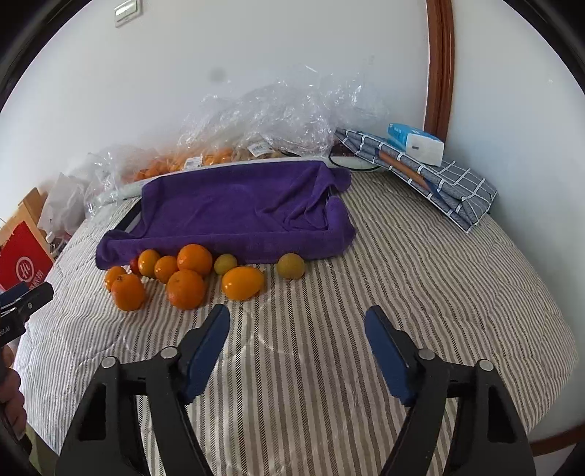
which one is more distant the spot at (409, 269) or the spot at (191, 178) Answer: the spot at (191, 178)
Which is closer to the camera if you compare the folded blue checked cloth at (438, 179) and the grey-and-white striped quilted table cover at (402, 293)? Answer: the grey-and-white striped quilted table cover
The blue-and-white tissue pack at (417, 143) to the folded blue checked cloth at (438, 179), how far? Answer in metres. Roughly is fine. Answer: ~0.13 m
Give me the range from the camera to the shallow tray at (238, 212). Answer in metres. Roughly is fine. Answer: ~0.32 m
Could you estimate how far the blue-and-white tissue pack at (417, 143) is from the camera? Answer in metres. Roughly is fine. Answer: ~0.36 m
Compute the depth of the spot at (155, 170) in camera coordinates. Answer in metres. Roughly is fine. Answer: ~0.46 m
